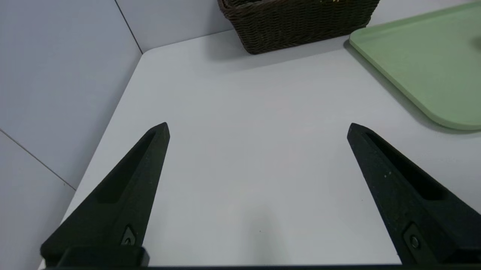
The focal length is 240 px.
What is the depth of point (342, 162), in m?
0.257
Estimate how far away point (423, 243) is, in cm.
7.2
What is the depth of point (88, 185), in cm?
31.2
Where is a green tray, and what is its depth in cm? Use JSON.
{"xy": [421, 48], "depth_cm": 37.0}
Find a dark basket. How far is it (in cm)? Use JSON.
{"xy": [276, 24], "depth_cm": 41.6}
